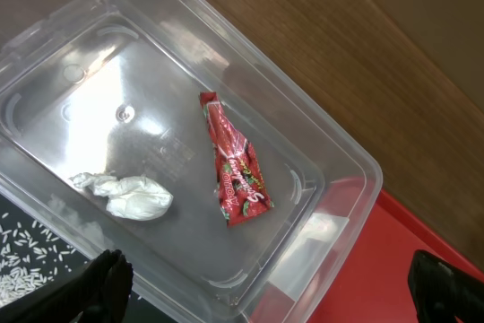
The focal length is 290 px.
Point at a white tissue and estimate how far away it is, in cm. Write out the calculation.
Location: (139, 198)
Opposite edges: (119, 217), (122, 178)
Apparent size = sqrt((122 - 119)**2 + (217 - 178)**2) = 39 px
True size ~ 3.3 cm
Depth = focal length * true size / apparent size = 290 * 3.3 / 39 = 24.5 cm
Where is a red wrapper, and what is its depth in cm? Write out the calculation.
Location: (245, 200)
Opposite edges: (207, 92), (251, 218)
Apparent size = sqrt((251 - 207)**2 + (218 - 92)**2) = 133 px
True size ~ 13.5 cm
Depth = focal length * true size / apparent size = 290 * 13.5 / 133 = 29.4 cm
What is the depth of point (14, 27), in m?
0.27
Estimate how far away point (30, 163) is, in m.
0.25
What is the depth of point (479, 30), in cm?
42.7
